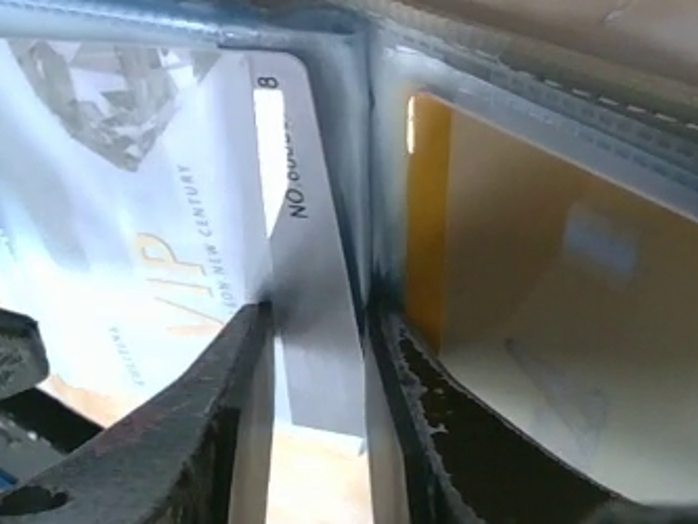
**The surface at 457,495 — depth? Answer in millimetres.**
76

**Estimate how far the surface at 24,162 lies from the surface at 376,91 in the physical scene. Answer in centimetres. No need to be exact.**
6

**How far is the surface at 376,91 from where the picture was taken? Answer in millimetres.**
113

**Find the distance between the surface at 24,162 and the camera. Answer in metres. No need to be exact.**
0.14

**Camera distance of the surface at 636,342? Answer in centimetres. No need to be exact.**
12

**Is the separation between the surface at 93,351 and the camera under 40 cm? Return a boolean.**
True

